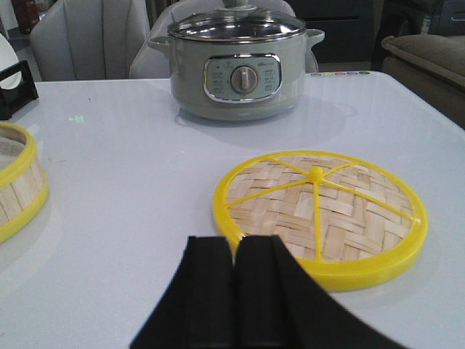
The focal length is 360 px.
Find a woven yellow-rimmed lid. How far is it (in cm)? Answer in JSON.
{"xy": [349, 219], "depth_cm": 33.8}
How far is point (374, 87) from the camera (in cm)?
76.4
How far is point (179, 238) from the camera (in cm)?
36.9
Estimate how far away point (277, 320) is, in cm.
8.0
